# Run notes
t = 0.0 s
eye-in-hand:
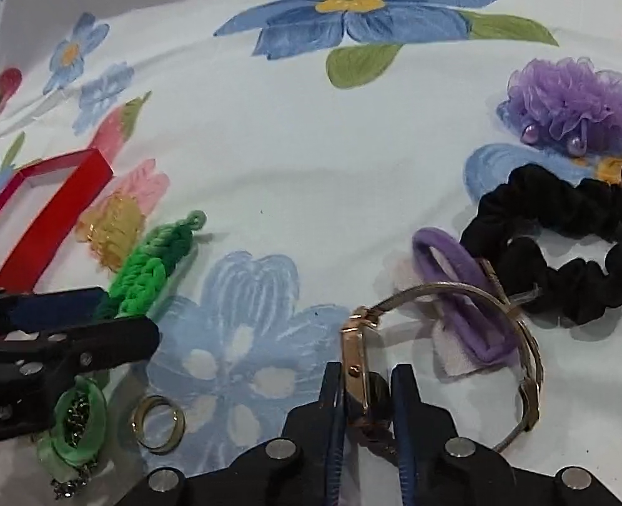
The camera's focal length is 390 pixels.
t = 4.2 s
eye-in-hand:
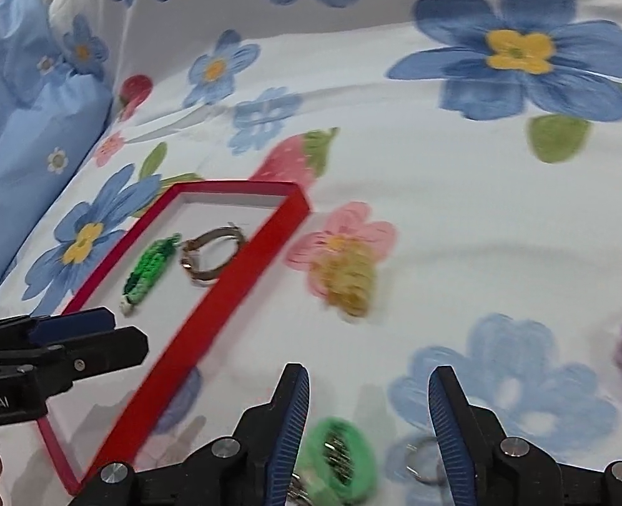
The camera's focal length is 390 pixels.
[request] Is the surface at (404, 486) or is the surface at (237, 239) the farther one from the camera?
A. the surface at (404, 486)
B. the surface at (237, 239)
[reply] B
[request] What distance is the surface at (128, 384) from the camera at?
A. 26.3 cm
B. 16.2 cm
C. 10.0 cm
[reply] A
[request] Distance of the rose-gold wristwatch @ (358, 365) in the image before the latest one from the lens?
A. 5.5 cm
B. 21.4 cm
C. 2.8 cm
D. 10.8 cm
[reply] D
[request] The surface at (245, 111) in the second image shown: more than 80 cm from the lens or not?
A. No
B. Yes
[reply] A
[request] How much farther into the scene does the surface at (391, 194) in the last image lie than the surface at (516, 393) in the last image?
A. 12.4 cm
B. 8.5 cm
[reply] A
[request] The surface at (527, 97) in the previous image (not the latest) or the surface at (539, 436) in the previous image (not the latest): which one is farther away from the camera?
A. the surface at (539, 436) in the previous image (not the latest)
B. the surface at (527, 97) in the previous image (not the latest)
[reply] B
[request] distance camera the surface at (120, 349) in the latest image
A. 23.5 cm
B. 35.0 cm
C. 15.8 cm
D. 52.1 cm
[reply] C
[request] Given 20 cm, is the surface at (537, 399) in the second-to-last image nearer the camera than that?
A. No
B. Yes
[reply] B
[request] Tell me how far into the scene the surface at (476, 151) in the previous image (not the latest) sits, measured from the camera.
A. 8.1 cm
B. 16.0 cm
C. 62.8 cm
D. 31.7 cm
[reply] B
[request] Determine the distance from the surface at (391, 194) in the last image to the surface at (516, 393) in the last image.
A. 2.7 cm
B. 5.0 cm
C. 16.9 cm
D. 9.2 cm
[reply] C
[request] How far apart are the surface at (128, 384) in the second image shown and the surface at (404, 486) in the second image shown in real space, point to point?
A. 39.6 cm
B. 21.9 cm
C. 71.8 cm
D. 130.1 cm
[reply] B
